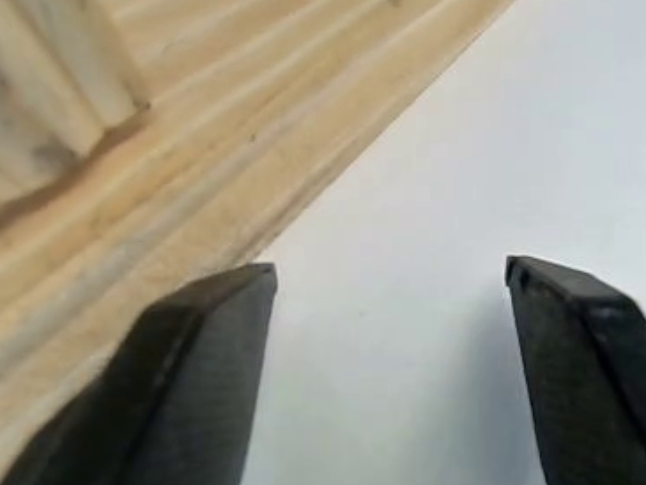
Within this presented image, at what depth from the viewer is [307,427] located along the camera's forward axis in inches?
3.99

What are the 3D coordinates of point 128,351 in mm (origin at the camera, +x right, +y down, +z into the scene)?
(-23, 13, 72)

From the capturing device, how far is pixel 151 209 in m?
0.113

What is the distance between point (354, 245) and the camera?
12.2cm

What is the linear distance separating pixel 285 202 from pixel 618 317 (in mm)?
83

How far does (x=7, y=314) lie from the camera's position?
10.5 centimetres

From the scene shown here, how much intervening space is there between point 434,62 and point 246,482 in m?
0.116

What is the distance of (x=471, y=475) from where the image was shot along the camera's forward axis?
0.090 meters

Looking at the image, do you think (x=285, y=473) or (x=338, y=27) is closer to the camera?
(x=285, y=473)

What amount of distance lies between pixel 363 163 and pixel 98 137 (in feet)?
0.197

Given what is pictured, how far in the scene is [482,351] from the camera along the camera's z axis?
0.101 meters

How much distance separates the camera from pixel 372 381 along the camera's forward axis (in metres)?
0.103

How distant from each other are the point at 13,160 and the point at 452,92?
10.4 centimetres

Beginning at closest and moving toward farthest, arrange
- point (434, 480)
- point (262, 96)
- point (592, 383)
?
point (592, 383) → point (434, 480) → point (262, 96)

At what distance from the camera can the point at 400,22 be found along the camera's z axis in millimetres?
138

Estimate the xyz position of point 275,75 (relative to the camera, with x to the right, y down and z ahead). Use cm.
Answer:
(-1.1, -3.9, 12.7)

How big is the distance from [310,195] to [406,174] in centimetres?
2.4

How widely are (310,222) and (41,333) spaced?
5.6 cm

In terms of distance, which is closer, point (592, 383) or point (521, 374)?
point (592, 383)

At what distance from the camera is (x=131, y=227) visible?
111mm

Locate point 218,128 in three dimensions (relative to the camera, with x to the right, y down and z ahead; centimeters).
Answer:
(-2.2, -2.5, 12.0)

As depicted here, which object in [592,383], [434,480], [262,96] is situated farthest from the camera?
[262,96]
